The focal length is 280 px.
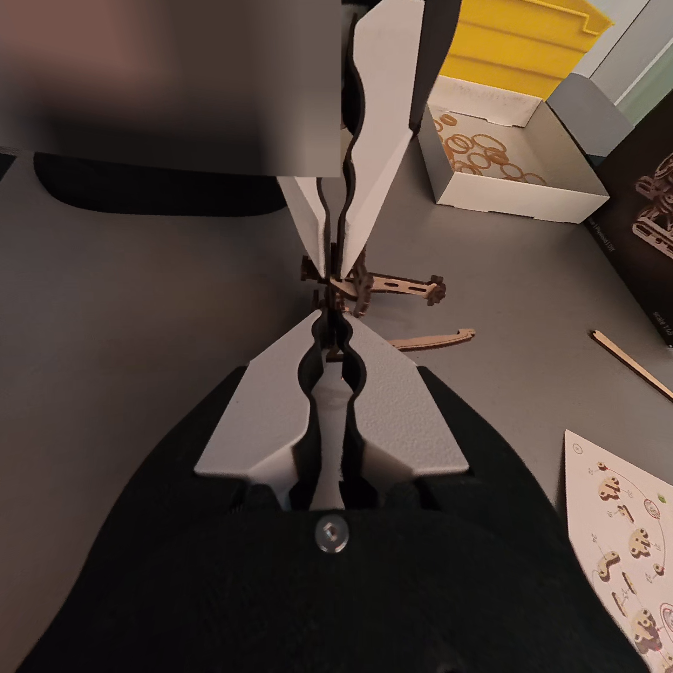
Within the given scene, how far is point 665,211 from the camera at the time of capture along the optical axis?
0.240 metres

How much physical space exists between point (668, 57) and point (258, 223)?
3.586m

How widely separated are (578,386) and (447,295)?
11.5cm

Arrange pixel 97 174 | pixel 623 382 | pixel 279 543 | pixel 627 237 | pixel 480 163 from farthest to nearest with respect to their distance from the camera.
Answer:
pixel 480 163 > pixel 627 237 > pixel 623 382 > pixel 97 174 > pixel 279 543

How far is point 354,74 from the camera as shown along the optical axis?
0.106 m

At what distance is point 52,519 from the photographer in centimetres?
12.4

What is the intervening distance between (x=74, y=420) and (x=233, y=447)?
130 millimetres

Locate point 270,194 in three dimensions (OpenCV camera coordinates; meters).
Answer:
(-0.053, -0.114, 0.226)

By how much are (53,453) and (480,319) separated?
0.890ft

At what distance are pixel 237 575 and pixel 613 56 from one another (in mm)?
3768

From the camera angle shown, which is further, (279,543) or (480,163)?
(480,163)

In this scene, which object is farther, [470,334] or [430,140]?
[430,140]

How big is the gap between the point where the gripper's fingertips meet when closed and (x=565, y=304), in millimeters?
221

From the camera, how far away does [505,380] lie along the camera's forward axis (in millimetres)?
200

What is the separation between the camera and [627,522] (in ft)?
0.541

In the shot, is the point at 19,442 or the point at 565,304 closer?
the point at 19,442

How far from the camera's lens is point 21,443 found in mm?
134

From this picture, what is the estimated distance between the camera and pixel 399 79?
10.6cm

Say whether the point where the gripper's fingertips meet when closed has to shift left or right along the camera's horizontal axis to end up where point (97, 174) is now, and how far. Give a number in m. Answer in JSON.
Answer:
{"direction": "left", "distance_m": 0.163}

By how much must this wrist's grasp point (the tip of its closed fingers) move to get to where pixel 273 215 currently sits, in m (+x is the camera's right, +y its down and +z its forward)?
(-0.050, -0.086, 0.077)

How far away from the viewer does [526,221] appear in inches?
11.42

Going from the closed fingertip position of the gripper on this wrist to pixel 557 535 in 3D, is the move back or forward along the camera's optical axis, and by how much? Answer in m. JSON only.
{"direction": "back", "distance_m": 0.100}

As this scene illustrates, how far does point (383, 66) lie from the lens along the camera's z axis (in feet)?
0.345

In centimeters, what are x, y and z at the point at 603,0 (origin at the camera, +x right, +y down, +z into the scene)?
(186.4, -234.0, 196.9)

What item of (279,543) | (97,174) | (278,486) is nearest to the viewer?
(279,543)

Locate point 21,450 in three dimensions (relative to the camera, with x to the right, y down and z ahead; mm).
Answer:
(-148, 54, 133)

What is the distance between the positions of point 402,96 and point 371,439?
0.124 m
